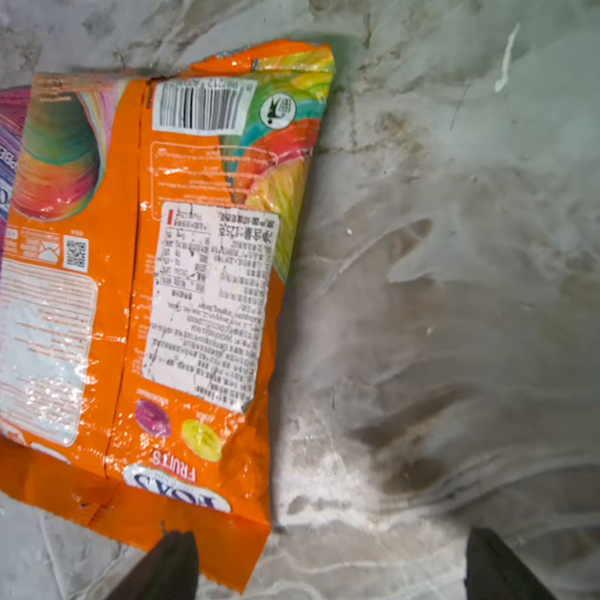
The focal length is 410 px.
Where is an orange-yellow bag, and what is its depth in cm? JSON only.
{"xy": [160, 184], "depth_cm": 14.4}
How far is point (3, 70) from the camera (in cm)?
20.7
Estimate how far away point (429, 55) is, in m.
0.126
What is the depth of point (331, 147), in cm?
13.9
